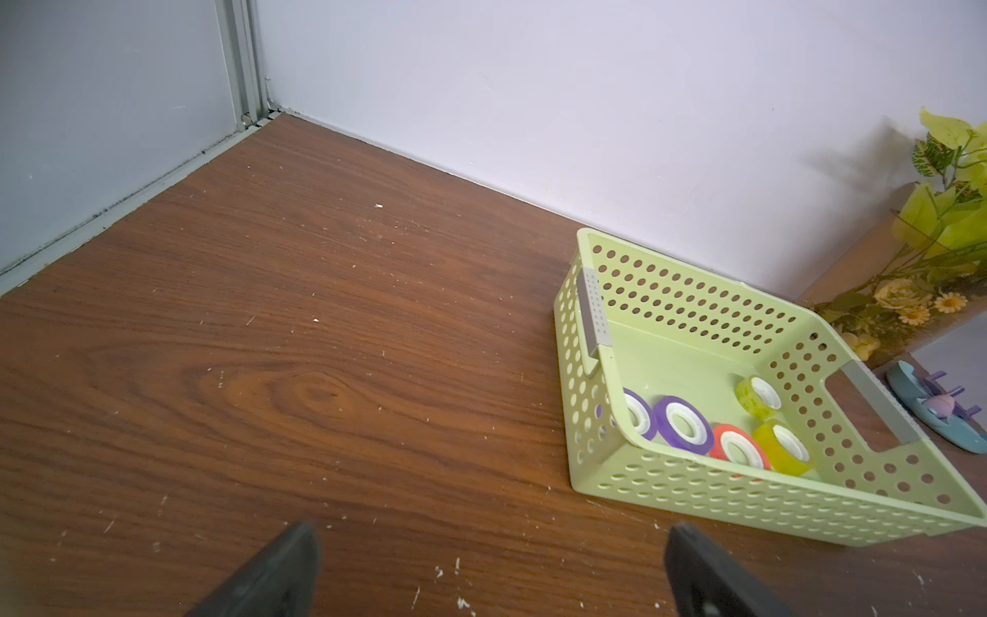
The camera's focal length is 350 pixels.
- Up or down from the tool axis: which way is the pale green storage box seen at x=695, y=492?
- down
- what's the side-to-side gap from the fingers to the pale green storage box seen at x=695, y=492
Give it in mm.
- right: 129 mm
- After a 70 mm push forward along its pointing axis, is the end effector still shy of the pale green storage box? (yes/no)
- yes
